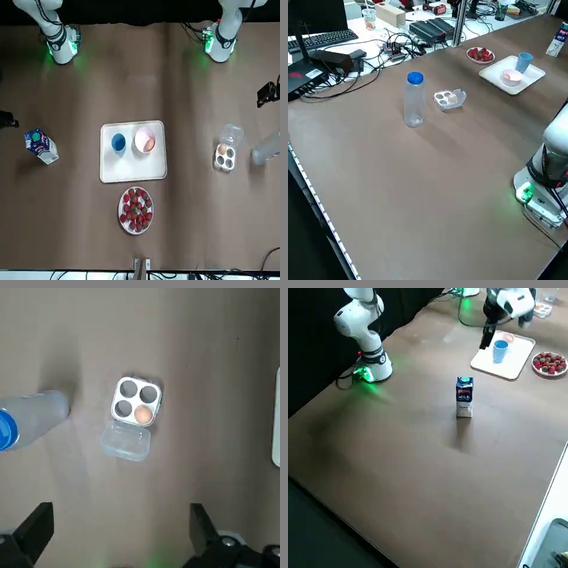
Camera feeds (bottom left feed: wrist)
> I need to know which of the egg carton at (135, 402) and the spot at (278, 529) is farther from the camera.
spot at (278, 529)
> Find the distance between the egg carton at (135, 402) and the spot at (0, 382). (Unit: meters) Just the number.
0.334
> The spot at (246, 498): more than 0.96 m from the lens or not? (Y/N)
N
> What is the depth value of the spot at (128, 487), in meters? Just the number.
0.616
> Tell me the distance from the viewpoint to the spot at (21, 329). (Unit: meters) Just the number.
0.530
